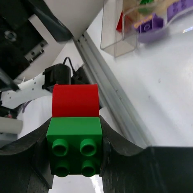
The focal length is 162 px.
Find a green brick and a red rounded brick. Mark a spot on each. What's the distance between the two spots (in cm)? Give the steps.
Green brick: pixel (74, 149), depth ≈ 9.2 cm
Red rounded brick: pixel (74, 100), depth ≈ 10.7 cm
Gap in the image plane ≈ 2.8 cm
Depth gap = 10.7 − 9.2 = 1.5 cm
Total distance = √(gap in the image plane² + depth gap²) = √(2.8² + 1.5²) = 3.2 cm
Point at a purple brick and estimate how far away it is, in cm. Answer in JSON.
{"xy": [149, 25], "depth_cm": 36.2}
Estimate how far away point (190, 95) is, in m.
0.30
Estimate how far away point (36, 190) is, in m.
0.08
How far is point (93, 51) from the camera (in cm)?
58.6
